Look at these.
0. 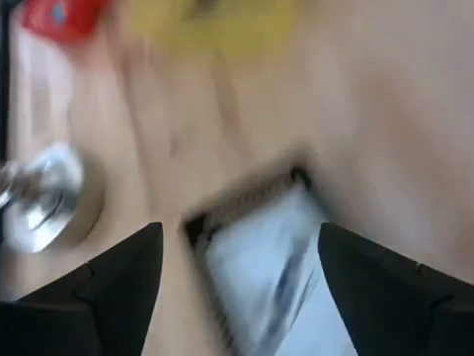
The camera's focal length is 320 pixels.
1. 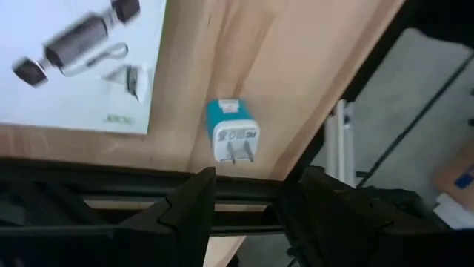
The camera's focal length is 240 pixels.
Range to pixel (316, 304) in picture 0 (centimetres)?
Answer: 20.9 centimeters or so.
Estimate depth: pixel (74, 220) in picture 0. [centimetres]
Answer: 33.2 centimeters, roughly.
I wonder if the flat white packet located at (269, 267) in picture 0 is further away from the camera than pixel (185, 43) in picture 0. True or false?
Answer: False.
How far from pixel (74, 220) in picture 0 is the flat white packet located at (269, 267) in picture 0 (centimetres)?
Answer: 22.5 centimeters or so.
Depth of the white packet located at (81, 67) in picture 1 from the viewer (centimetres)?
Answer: Looks like 13.5 centimeters.
